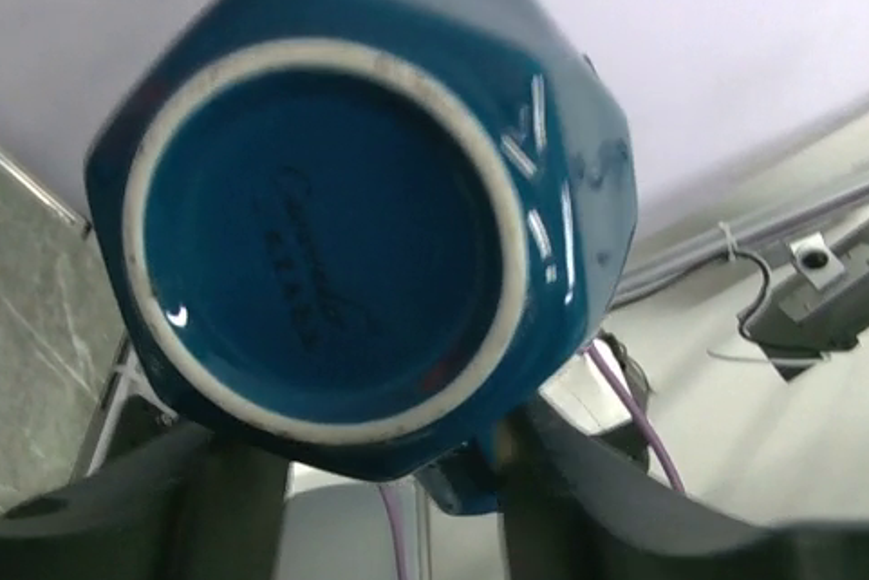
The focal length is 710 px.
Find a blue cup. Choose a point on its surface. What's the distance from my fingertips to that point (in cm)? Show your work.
Where the fingertips would meet: pixel (393, 377), depth ~ 14.9 cm
Blue cup: pixel (362, 197), depth ~ 8.7 cm
Ahead = object depth - fingertip depth = 8.7 - 14.9 = -6.2 cm
Right of the fingertips ~ -0.1 cm
Down from the fingertips ~ -2.9 cm
Total distance = sqrt(ahead**2 + right**2 + down**2) = sqrt((-6.2)**2 + (-0.1)**2 + (-2.9)**2) = 6.8 cm
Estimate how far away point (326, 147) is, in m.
0.085
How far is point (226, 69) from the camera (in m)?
0.080
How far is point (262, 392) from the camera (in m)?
0.093
